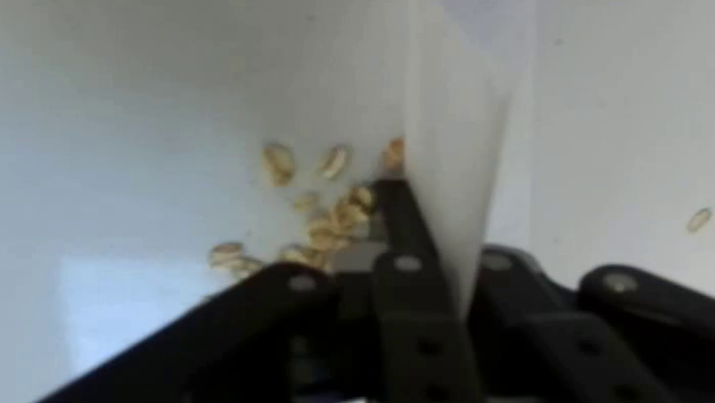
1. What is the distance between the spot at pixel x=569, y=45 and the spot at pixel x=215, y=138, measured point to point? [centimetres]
about 9.0 cm
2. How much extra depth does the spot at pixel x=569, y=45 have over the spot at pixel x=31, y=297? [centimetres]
about 3.9 cm
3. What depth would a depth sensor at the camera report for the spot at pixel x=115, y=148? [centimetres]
about 14.0 cm
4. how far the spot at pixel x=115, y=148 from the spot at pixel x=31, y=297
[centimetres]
about 3.6 cm
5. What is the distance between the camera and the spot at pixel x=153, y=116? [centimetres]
about 14.1 cm
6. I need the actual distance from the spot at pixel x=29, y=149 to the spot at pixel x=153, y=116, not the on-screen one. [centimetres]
about 2.4 cm
